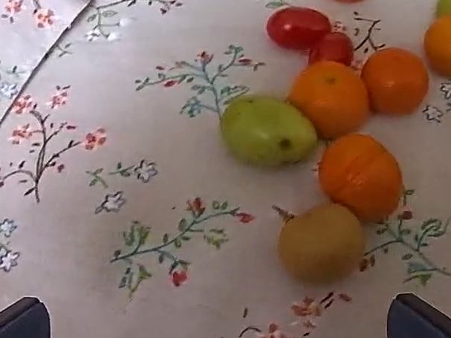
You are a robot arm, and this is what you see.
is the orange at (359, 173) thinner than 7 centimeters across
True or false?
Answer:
true
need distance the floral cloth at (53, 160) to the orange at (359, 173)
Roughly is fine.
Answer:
13 centimeters
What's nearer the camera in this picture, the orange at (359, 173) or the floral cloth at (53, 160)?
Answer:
the orange
